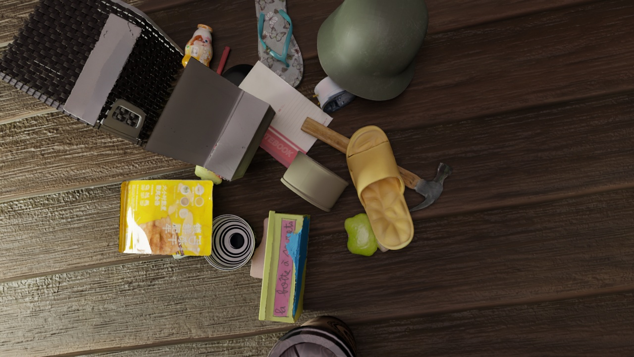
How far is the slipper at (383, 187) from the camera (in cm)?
92.3
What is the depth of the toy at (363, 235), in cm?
97.3
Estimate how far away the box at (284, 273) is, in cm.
95.8
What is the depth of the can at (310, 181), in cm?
95.8
